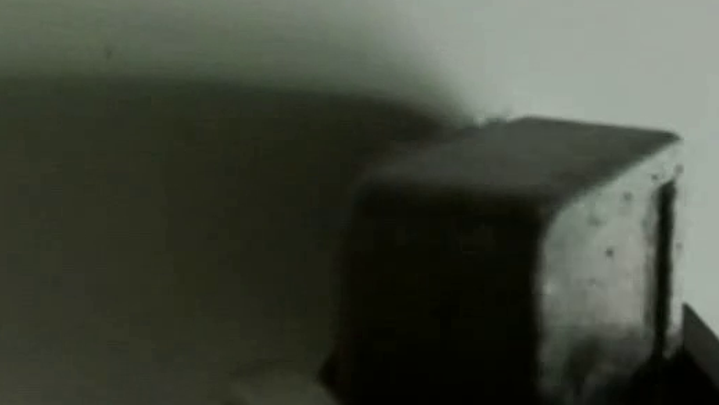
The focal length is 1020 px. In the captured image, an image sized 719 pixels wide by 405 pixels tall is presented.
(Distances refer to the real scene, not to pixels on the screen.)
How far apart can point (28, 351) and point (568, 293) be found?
0.089 m

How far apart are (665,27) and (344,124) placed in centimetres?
5.2

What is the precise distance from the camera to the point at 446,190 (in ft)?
0.350

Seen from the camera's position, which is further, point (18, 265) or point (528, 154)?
point (18, 265)

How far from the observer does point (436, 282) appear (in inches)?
4.17

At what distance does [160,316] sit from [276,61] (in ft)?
0.143

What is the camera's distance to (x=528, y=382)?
0.104m

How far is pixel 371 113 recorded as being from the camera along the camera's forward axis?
6.18 inches

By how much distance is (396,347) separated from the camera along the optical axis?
0.109m

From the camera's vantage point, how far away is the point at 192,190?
0.510ft

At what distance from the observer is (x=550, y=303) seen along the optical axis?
0.342 ft

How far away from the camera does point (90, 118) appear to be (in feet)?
0.497

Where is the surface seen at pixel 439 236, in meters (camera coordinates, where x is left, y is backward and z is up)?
(-0.008, -0.105, -0.004)

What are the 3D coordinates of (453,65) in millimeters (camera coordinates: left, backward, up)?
(-14, -157, 21)

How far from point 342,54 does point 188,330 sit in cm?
4.9

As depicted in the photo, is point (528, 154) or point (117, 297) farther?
point (117, 297)

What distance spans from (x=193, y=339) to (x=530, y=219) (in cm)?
7.4

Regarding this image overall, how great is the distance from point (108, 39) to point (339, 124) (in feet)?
0.120

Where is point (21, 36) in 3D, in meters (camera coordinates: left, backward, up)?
(0.049, -0.148, 0.024)

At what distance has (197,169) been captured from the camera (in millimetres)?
155

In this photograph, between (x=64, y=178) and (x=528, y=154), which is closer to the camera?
(x=528, y=154)
